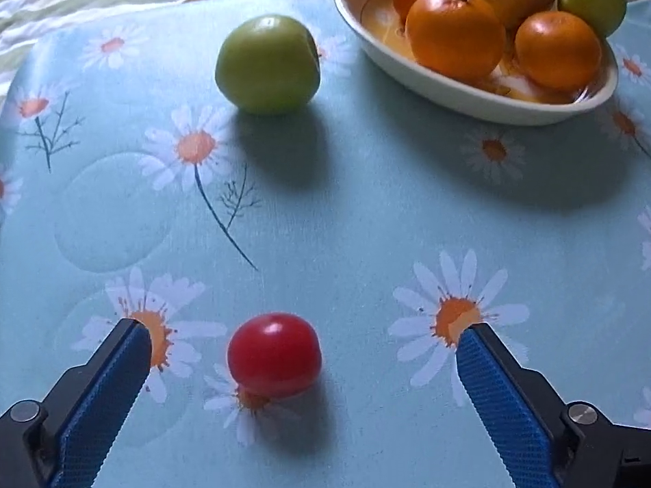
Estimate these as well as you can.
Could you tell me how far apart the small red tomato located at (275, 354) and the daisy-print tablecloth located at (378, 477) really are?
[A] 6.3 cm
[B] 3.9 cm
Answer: [A]
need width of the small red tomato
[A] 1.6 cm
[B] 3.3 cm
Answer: [B]
